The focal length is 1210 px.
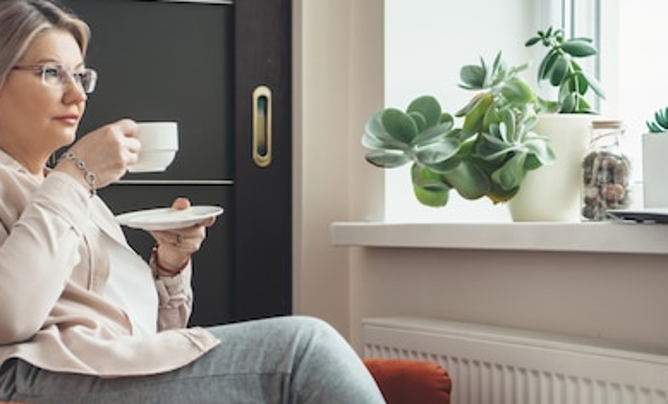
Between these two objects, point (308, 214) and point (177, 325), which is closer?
point (177, 325)

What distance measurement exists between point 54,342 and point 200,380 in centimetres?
21

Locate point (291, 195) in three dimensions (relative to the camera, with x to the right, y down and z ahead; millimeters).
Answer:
(-102, -16, 2882)

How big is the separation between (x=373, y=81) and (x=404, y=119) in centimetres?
35

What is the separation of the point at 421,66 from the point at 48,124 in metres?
1.10

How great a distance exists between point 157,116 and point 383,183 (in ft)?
1.78

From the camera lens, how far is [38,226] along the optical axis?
5.34 ft

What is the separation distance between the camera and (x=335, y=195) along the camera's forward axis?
2877 mm

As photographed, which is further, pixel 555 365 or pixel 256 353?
pixel 555 365

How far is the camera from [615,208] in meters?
2.23

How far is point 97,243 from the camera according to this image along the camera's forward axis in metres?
1.83

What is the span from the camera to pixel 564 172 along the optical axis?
7.78 feet

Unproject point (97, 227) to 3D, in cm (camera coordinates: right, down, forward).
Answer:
(-37, 4, 186)

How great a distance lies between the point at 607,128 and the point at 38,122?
3.44 feet

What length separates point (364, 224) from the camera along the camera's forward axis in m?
2.67

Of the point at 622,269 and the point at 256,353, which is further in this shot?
the point at 622,269

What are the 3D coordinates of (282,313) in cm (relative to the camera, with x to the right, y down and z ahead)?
(-12, 27, 289)

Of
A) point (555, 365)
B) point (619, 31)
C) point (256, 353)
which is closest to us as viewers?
point (256, 353)

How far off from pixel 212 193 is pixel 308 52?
40 centimetres

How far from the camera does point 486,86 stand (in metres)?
2.40

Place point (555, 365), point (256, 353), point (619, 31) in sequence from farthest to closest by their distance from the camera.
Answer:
point (619, 31) → point (555, 365) → point (256, 353)

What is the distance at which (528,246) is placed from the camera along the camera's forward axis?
7.24ft

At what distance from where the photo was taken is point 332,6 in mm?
2880
